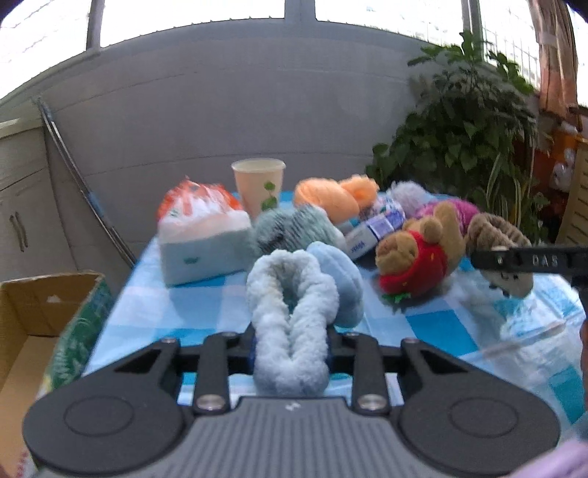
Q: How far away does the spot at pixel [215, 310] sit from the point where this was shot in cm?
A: The camera sees the spot at pixel [215, 310] at a depth of 22.8 cm.
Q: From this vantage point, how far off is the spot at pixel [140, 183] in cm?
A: The range from the camera to the spot at pixel [140, 183] is 82.7 cm.
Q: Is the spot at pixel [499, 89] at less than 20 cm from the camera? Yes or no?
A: No.
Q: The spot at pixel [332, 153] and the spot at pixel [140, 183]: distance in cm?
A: The distance separating the spot at pixel [332, 153] and the spot at pixel [140, 183] is roughly 66.3 cm.
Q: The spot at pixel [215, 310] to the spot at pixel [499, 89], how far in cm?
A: The estimated distance from the spot at pixel [499, 89] to the spot at pixel [215, 310] is 104.7 cm.
